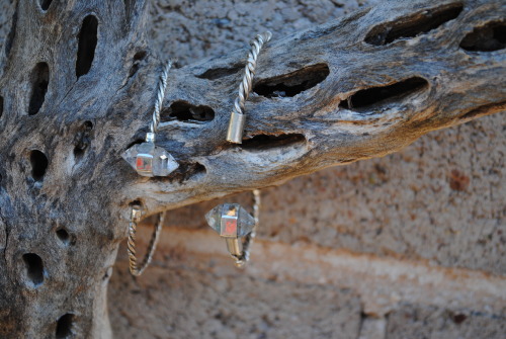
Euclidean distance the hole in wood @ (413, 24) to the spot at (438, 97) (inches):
1
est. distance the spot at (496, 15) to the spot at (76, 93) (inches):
5
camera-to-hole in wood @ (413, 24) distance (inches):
8
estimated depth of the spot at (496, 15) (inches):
8
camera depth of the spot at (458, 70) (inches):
8
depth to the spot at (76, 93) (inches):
9
